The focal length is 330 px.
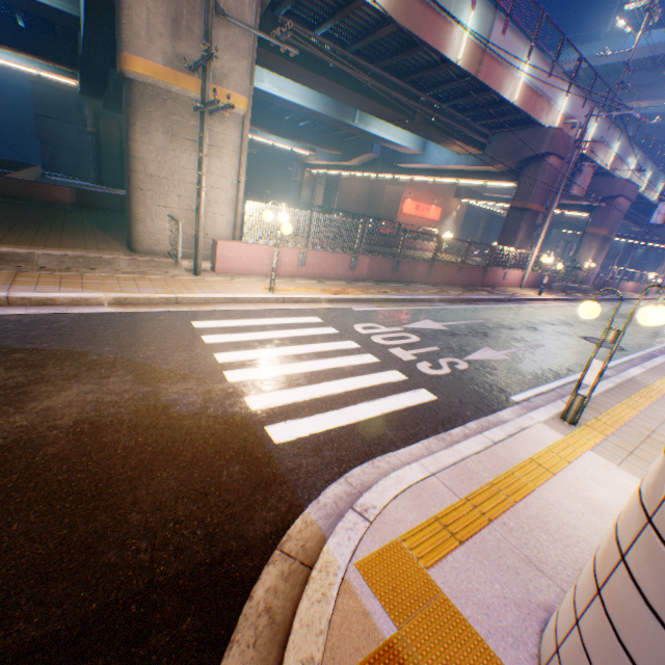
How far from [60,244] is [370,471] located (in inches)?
415

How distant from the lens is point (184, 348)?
5.87 meters

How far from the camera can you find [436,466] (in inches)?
154

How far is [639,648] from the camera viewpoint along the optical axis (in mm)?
1550

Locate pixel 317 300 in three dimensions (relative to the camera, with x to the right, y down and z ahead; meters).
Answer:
(-0.45, -0.95, 9.99)

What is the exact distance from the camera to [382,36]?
44.1ft

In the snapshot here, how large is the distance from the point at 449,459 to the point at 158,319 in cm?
599

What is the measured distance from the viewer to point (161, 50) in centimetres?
852

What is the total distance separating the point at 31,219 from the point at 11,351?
10.1m

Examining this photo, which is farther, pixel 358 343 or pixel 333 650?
pixel 358 343

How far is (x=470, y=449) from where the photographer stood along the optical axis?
4.33 metres

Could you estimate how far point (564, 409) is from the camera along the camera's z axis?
5523 mm

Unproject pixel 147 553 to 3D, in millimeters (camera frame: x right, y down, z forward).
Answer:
(-1464, 1743, 2625)

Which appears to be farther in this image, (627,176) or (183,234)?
(627,176)

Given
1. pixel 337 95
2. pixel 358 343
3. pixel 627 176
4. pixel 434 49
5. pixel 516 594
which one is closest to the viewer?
pixel 516 594

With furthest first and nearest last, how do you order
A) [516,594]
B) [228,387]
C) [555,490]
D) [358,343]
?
[358,343], [228,387], [555,490], [516,594]

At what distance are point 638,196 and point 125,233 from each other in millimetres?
46543

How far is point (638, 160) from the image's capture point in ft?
96.1

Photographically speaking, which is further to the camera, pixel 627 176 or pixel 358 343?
pixel 627 176

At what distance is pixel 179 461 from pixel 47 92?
51.2 m

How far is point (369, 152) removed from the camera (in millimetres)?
31859

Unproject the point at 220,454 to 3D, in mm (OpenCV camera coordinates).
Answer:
(-1252, 1368, 3727)

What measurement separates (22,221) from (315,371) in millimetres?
12140
